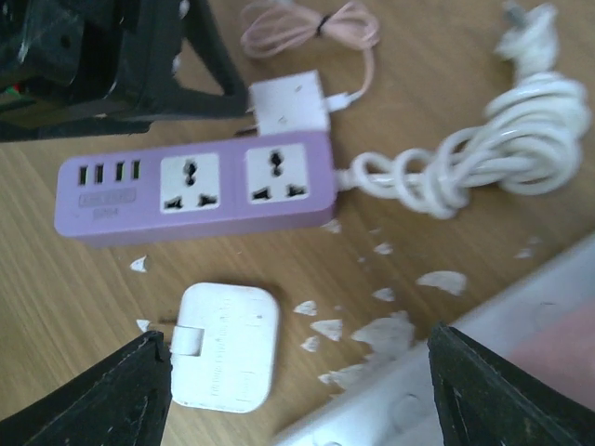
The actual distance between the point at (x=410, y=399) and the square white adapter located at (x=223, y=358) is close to 0.10 m.
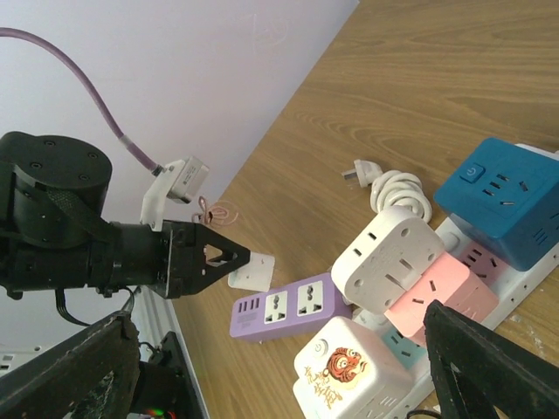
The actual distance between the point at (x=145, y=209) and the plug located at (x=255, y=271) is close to 0.13 m.
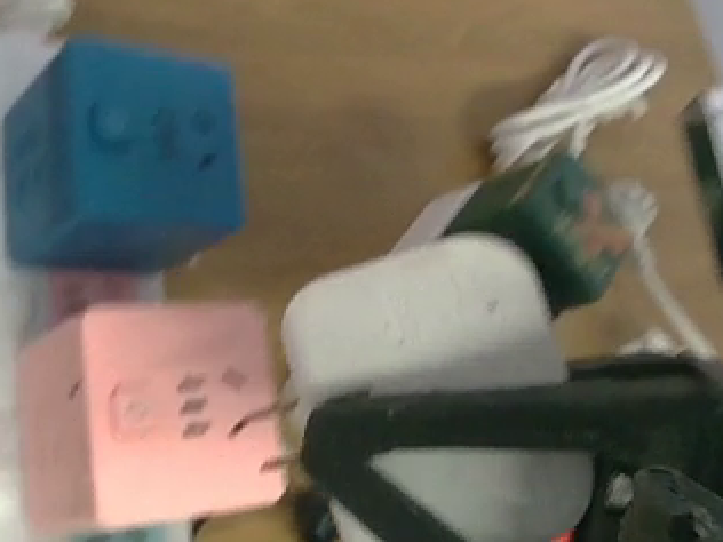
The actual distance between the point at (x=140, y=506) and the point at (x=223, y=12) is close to 0.26 m.
